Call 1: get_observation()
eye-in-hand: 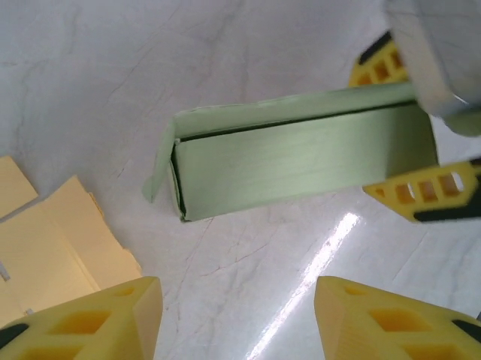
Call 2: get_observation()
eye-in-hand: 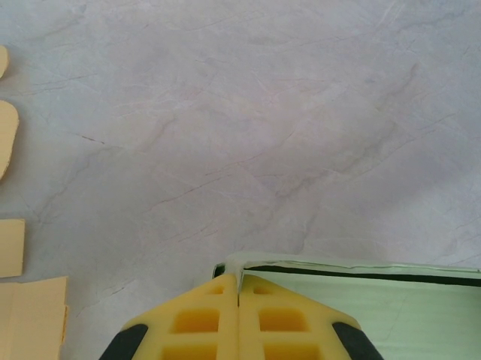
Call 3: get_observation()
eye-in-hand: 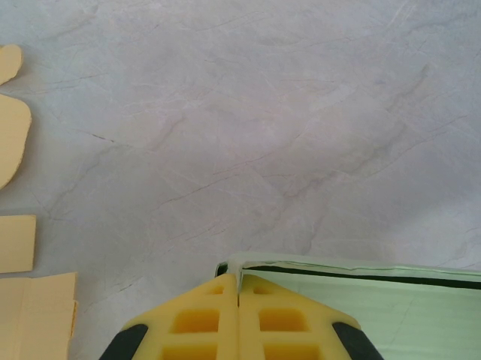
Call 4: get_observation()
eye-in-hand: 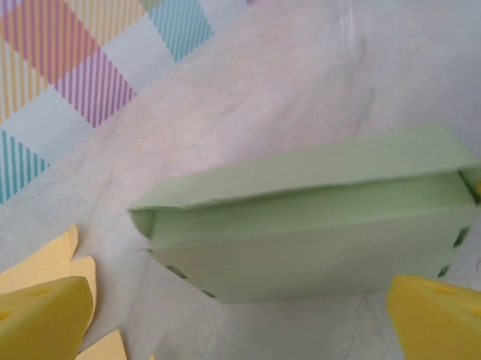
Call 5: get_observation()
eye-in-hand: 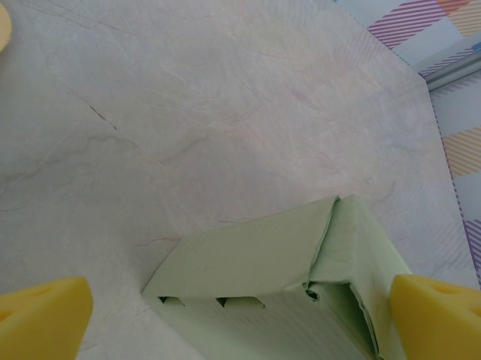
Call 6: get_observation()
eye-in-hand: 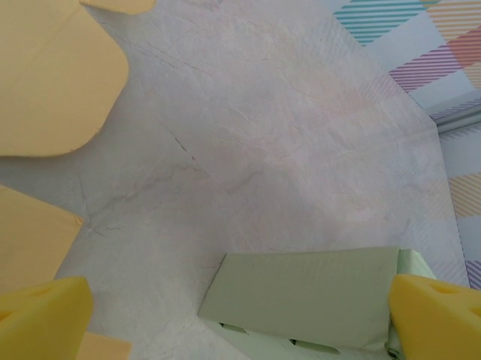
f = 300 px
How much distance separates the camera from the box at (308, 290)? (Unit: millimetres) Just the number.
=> 123
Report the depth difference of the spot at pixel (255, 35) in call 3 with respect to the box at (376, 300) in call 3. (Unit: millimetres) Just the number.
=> 187
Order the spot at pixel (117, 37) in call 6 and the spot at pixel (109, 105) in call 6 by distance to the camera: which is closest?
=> spot at pixel (109, 105) in call 6
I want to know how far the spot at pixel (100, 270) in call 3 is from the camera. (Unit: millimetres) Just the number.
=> 195
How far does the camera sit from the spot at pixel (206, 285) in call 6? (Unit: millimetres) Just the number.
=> 165
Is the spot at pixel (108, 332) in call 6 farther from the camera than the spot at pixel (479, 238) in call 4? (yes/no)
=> No
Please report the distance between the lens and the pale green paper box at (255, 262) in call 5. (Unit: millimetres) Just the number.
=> 99
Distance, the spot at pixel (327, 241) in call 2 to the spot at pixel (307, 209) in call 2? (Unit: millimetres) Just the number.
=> 30
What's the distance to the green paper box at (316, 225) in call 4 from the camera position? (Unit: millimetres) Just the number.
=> 127
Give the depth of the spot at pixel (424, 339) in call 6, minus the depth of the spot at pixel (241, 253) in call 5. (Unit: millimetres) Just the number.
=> -35
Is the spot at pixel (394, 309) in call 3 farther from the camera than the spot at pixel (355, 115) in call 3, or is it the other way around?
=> spot at pixel (355, 115) in call 3
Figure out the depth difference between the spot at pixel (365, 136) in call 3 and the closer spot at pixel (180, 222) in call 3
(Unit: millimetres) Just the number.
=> 60
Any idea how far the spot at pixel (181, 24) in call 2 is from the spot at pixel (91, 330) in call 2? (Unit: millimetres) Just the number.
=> 269
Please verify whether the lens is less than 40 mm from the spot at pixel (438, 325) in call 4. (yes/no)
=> No
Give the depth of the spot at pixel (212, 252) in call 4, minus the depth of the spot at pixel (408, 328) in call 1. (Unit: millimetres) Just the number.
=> 80
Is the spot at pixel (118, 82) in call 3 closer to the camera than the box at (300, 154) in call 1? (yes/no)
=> No
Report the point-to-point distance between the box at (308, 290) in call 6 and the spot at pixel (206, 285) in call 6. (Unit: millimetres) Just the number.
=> 64
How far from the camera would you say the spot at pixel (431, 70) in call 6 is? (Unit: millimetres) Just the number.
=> 504
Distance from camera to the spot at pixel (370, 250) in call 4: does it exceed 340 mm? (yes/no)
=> No
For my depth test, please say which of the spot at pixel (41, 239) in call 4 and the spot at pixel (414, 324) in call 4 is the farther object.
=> spot at pixel (41, 239) in call 4
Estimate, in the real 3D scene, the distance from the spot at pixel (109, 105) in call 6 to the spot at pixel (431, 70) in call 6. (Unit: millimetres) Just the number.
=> 561
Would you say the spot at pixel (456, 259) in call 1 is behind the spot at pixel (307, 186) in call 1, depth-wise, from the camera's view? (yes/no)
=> Yes
